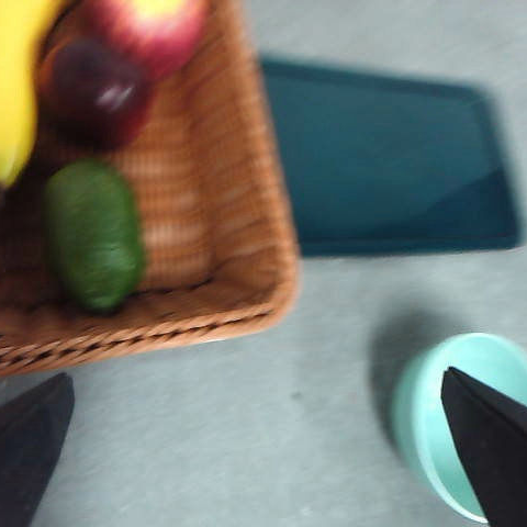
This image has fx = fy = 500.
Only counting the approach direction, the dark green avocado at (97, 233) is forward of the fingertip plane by 14.9cm.
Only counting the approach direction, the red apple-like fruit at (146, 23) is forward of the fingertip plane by 20.9cm.
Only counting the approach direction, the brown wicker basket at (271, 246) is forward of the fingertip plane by 17.5cm.
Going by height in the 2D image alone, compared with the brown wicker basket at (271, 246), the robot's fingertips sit lower.
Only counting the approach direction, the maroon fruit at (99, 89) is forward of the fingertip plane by 17.8cm.
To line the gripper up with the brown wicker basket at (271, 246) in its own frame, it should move 0.6cm to the right and 2.3cm down.
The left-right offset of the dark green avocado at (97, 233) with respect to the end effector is 8.7cm to the left.
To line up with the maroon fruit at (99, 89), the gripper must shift left.
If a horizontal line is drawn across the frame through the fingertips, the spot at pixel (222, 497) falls below it.
